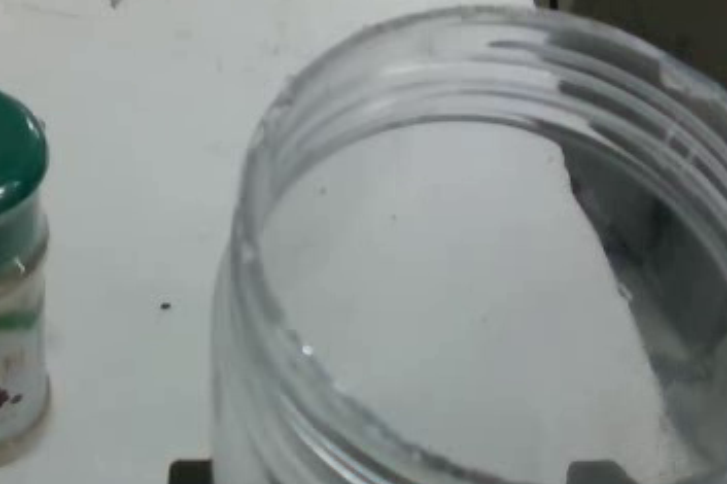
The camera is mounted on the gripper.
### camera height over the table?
288 millimetres

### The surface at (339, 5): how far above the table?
0 millimetres

